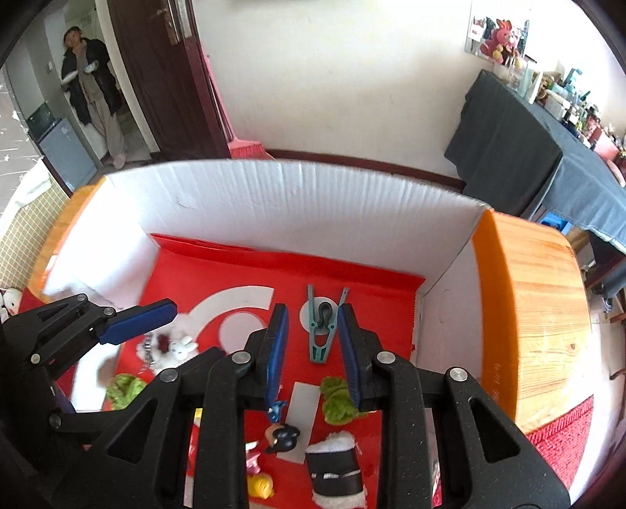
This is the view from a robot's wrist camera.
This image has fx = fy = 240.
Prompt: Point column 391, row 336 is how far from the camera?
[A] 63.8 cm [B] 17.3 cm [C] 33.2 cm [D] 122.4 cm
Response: [B] 17.3 cm

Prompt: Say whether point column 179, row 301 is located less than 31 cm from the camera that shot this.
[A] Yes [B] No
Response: [A] Yes

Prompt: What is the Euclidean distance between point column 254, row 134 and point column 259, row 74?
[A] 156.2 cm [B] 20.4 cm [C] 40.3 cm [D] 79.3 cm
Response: [C] 40.3 cm

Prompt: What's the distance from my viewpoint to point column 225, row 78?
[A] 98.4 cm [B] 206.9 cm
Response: [A] 98.4 cm

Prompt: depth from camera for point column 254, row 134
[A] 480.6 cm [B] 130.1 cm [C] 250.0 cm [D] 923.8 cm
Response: [B] 130.1 cm

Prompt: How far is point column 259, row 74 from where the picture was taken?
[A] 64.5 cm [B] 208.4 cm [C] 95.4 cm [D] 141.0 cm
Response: [C] 95.4 cm

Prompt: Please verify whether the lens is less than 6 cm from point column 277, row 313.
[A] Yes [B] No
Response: [B] No

